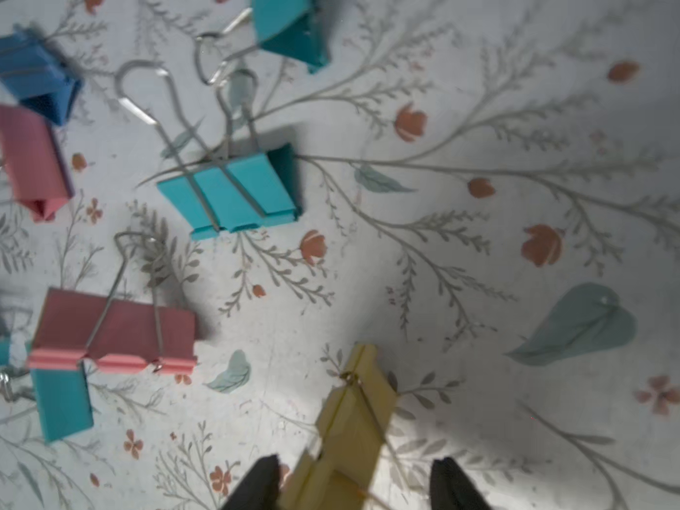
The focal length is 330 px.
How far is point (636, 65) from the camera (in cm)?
8.8
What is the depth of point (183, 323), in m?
0.14
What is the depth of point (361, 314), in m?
0.12
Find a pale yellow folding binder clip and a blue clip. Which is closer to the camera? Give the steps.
Pale yellow folding binder clip: pixel (325, 494), depth ≈ 8.2 cm
Blue clip: pixel (45, 90), depth ≈ 15.8 cm
Compare the depths: 8.2 < 15.8
Closer: pale yellow folding binder clip
